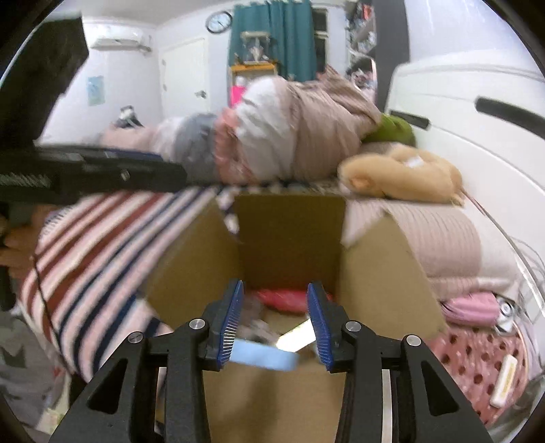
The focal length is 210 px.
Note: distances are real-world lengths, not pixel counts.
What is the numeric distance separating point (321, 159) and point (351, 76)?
1810 mm

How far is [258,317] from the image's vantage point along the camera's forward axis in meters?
0.266

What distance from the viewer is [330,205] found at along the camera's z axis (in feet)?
0.703

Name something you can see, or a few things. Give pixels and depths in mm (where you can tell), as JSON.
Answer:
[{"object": "red case", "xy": [286, 300], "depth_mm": 277}, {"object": "pink pouch", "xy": [470, 304]}, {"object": "white bar", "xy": [507, 381]}, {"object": "open cardboard box", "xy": [289, 234], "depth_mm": 244}]

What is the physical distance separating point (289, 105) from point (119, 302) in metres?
0.614

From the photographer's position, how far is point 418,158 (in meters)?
0.437

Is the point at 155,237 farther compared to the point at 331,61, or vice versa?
the point at 331,61

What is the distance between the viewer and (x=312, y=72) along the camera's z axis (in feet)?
6.974

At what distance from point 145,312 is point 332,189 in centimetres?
58.5

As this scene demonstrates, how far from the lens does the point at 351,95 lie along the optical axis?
0.530 m

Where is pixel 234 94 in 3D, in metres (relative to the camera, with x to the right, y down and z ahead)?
(-0.470, -1.754, 2.213)

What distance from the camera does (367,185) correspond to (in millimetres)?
399

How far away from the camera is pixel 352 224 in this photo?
1.203 ft

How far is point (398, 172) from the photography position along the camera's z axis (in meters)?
0.377

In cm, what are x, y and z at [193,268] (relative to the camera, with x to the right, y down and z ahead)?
(-6.9, 3.2, 17.4)

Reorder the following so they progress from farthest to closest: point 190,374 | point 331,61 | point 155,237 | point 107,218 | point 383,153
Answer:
point 331,61 → point 383,153 → point 107,218 → point 155,237 → point 190,374

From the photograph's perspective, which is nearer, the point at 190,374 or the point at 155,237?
the point at 190,374

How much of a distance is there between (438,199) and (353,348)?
1.489 feet
